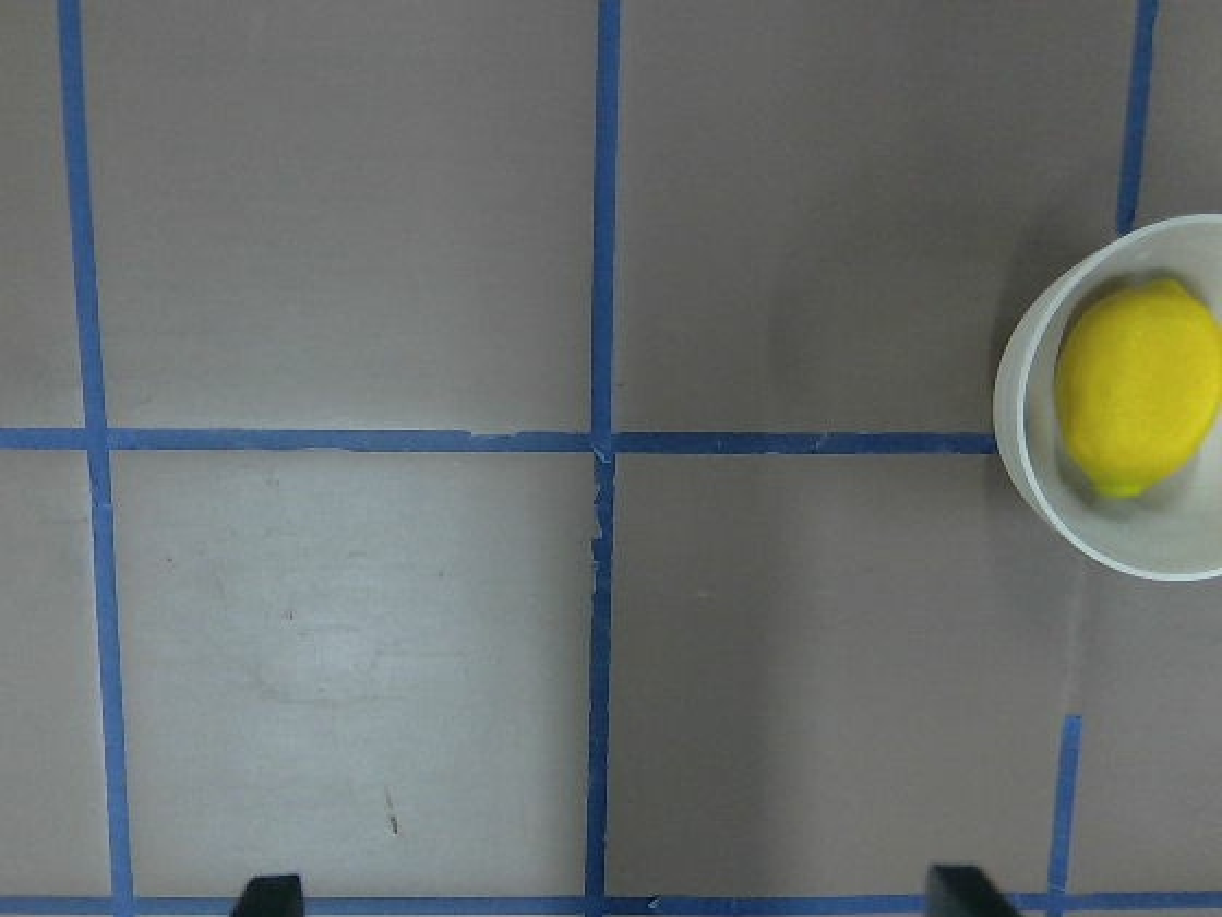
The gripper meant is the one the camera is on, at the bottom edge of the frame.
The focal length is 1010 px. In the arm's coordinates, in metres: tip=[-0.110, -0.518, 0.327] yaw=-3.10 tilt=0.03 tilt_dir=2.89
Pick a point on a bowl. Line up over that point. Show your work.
Bowl: at (1161, 536)
Going straight down, the gripper lands at: (541, 563)
Error right in the picture ≈ 0.282 m
Error up in the picture ≈ 0.011 m
Picture right, in the arm's axes = (cos(yaw), sin(yaw)) = (cos(-3.10), sin(-3.10)) = (-0.999, -0.042)
Picture up, in the arm's axes = (-sin(yaw), cos(yaw)) = (0.042, -0.999)
Move = error right × picture right + error up × picture up = 0.282 × (-0.999, -0.042) + 0.011 × (0.042, -0.999) = (-0.281, -0.023) m
New position = tip + move = (-0.110, -0.518) + (-0.281, -0.023) = (-0.391, -0.541) m
Length of the move = √((-0.281)² + (-0.023)²) = 0.282 m
Lined up already (within 0.02 m)? 0.282 ≥ 0.02, so no
